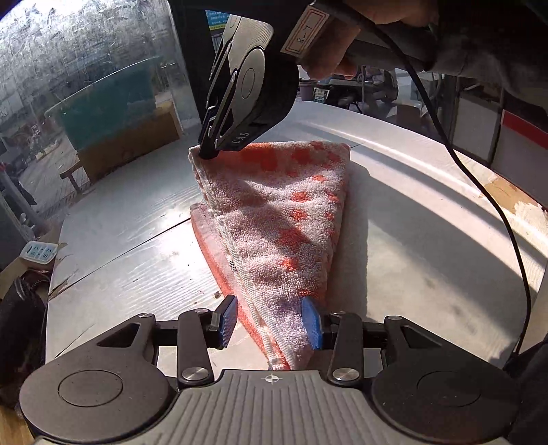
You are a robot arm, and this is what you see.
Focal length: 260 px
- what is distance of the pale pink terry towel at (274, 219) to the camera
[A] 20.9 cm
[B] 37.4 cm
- A
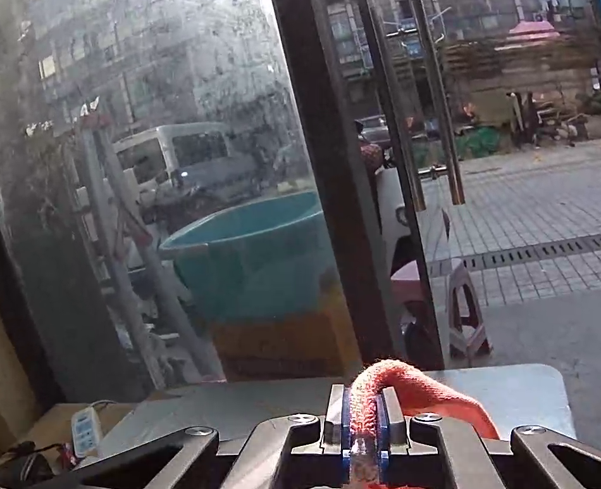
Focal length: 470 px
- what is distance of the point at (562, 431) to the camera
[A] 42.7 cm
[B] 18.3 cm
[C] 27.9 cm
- A
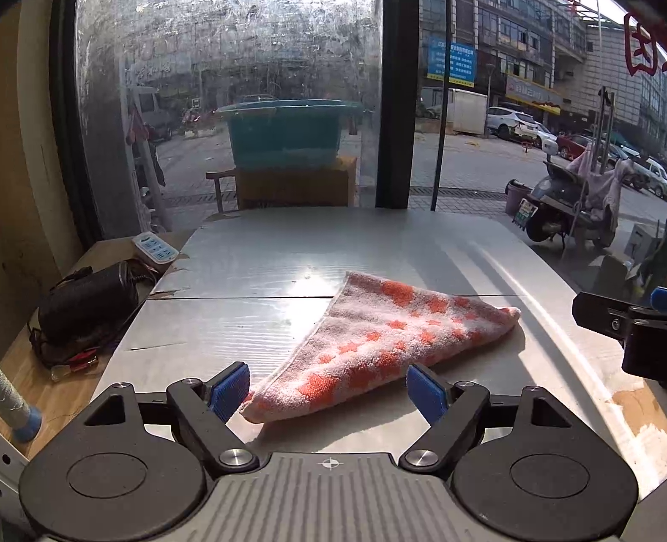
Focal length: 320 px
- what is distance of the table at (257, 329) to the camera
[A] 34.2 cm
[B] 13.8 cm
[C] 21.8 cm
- A
